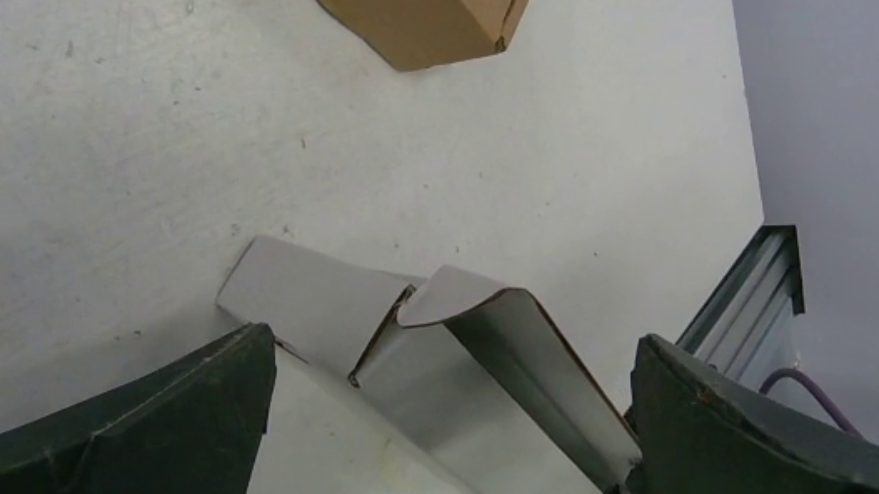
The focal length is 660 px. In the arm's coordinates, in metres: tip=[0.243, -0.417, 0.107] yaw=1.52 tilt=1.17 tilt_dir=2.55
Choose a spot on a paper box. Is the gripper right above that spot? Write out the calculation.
Paper box: at (451, 357)
Where the gripper would land: (430, 343)
Offset right in the image ≈ 0.008 m
Offset up in the image ≈ -0.004 m
Image right, in the arm's axes = (cos(yaw), sin(yaw)) = (cos(1.52), sin(1.52)) = (0.051, 0.999)
Image up, in the arm's axes = (-sin(yaw), cos(yaw)) = (-0.999, 0.051)
Move = offset right × image right + offset up × image up = 0.008 × (0.051, 0.999) + (-0.004) × (-0.999, 0.051) = (0.004, 0.008) m
Goal = tip + move = (0.243, -0.417) + (0.004, 0.008) = (0.247, -0.409) m
Distance to move = √(0.004² + 0.008²) = 0.009 m
Lined up (within 0.02 m)? 0.009 < 0.02, so yes
